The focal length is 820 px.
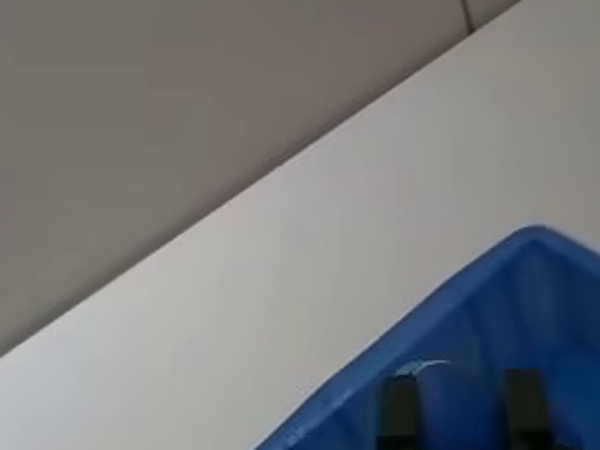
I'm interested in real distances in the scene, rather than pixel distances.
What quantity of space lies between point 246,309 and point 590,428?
8.48 inches

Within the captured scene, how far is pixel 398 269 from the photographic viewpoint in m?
0.49

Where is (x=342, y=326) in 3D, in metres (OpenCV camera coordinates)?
(0.025, 0.055, 0.468)

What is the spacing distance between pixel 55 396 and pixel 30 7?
219 mm

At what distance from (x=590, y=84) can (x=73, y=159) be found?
34.9 cm

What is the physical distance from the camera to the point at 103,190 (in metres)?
0.54

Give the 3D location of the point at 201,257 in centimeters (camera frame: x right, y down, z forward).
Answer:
(-6.3, 2.0, 55.4)

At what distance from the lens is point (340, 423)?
1.099ft

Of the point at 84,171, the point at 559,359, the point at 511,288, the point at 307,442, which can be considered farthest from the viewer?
the point at 84,171

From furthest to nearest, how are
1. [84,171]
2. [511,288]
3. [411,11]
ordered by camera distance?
[411,11] → [84,171] → [511,288]

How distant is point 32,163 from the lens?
0.51m

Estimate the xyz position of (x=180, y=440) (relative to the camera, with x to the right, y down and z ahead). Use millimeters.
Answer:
(-59, 108, 446)

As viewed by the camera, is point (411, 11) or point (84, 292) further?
point (411, 11)

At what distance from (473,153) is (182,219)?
20.4 cm

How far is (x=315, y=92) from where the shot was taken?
1.963 feet

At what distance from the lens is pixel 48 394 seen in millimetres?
505

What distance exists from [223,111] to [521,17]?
0.27m

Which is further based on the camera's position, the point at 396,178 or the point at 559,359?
the point at 396,178

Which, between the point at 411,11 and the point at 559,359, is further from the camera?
the point at 411,11

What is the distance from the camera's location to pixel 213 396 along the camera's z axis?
462 mm

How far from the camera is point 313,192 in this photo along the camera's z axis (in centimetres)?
56.8

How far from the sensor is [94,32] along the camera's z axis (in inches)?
19.40

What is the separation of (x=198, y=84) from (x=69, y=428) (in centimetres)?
21.8
